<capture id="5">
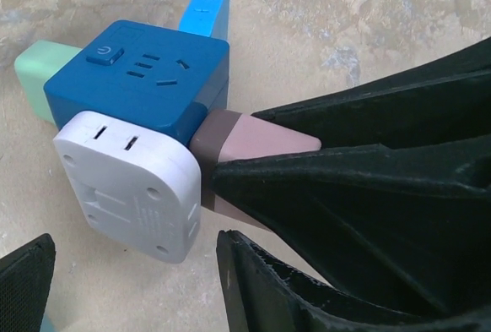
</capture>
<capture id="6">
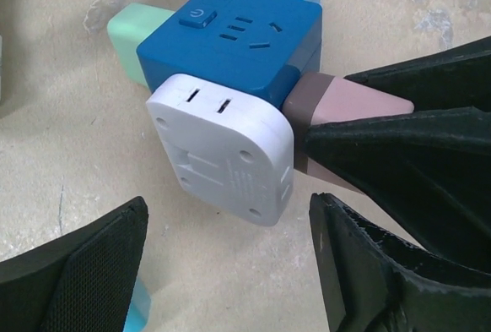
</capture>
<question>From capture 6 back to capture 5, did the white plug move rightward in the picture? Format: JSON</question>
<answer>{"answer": "no"}</answer>
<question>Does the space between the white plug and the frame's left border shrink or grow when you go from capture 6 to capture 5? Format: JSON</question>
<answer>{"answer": "shrink"}</answer>
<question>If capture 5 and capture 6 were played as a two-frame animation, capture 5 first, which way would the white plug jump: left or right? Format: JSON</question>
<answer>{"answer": "right"}</answer>
